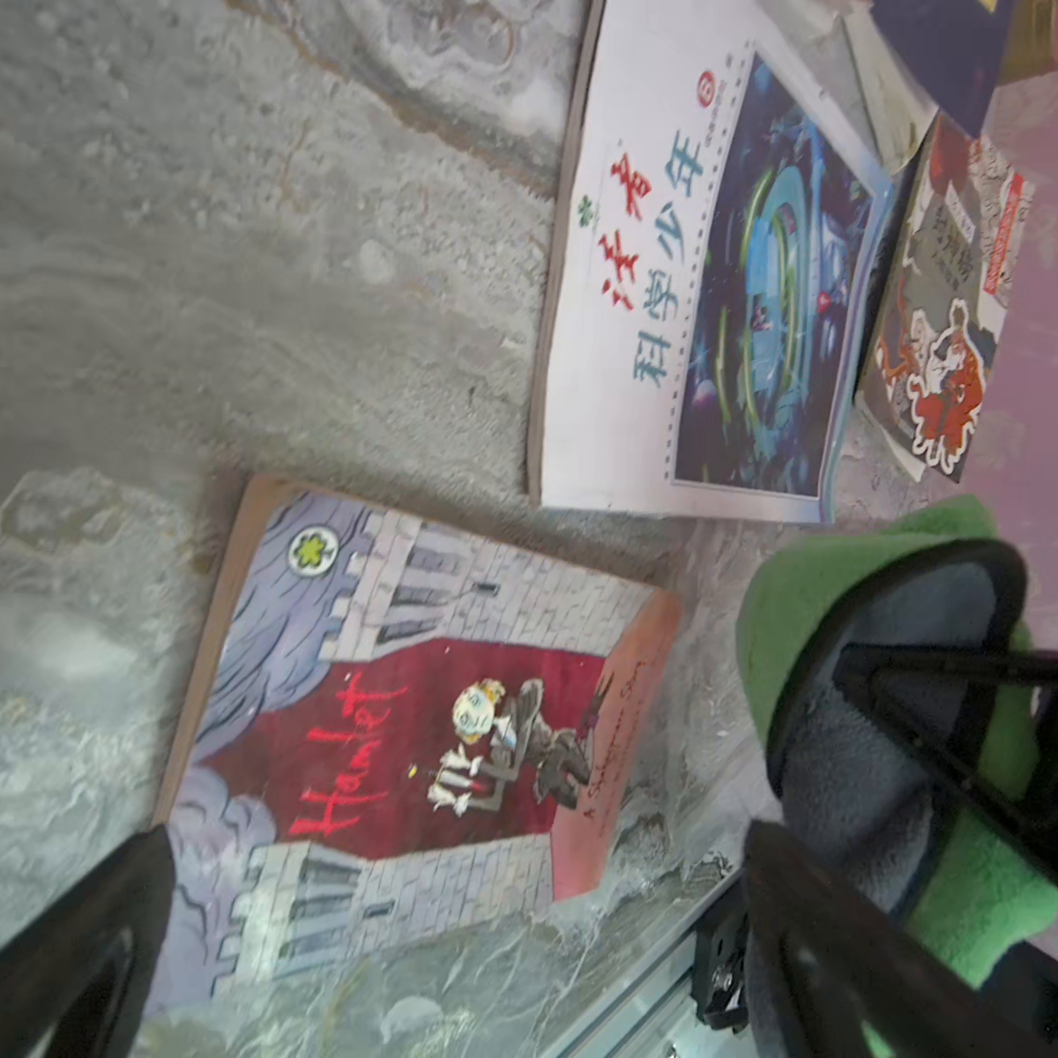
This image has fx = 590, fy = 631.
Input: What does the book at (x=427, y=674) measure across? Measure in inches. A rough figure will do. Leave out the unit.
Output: 5
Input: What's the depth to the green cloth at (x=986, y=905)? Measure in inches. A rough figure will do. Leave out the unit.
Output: 7
